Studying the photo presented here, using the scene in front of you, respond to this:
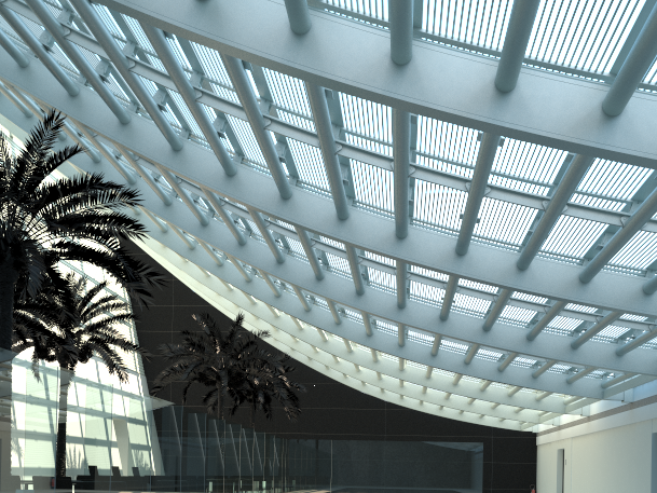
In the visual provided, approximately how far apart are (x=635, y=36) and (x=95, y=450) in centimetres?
1186

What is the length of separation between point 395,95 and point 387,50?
416mm

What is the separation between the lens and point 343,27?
9.11m

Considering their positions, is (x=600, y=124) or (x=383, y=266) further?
(x=383, y=266)

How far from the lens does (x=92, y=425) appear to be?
16.4 meters

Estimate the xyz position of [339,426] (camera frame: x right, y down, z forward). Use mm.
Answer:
(526, 8571, 44810)

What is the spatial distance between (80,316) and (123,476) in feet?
33.4

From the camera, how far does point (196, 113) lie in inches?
509

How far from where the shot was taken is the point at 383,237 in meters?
15.0

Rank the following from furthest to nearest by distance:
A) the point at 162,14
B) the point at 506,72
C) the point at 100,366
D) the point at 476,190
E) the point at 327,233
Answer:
the point at 100,366 → the point at 327,233 → the point at 476,190 → the point at 162,14 → the point at 506,72

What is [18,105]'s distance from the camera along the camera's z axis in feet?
71.8

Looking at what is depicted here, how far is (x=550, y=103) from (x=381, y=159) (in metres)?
3.65

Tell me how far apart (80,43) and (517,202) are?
590 centimetres

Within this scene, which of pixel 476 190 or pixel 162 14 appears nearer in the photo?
pixel 162 14

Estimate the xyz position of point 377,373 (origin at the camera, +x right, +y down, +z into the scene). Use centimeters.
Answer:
(190, 491, 3666)

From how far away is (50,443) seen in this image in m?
14.4

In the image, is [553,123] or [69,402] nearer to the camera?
[553,123]

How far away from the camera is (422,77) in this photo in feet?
29.3

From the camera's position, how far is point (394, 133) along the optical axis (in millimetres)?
10724

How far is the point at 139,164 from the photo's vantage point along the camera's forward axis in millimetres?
19274

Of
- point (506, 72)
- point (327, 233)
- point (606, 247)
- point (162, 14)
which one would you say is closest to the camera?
point (506, 72)

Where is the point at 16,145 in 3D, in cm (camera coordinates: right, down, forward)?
(-1143, -359, 3613)

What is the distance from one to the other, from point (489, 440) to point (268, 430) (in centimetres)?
1068
